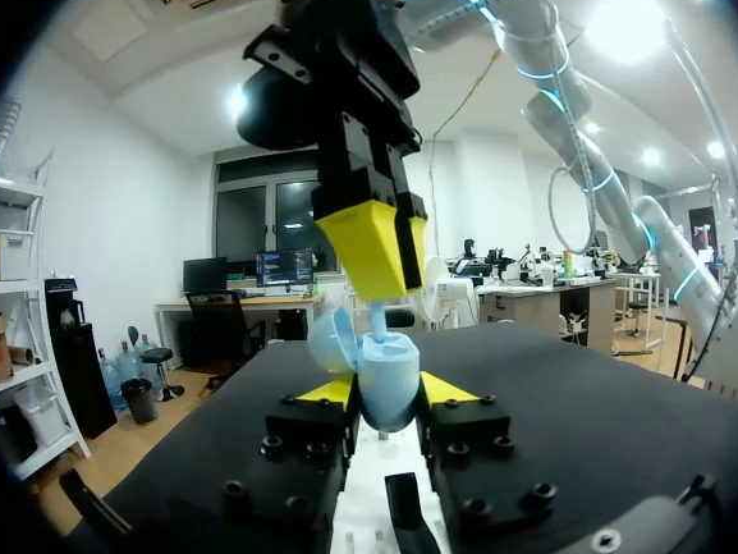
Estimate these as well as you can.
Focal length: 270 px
Let me know the depth of the small pale earbud seen at (x=377, y=320).
Options: 0.03 meters | 0.11 meters | 0.06 meters | 0.02 meters
Answer:
0.11 meters
Which is the closer of the two, pixel (x=560, y=282) or the case seen at (x=388, y=375)?
Options: pixel (x=560, y=282) | the case seen at (x=388, y=375)
Answer:
the case seen at (x=388, y=375)
Which is at less depth: pixel (x=472, y=143) or pixel (x=172, y=247)?
Options: pixel (x=172, y=247) | pixel (x=472, y=143)
Answer:
pixel (x=172, y=247)
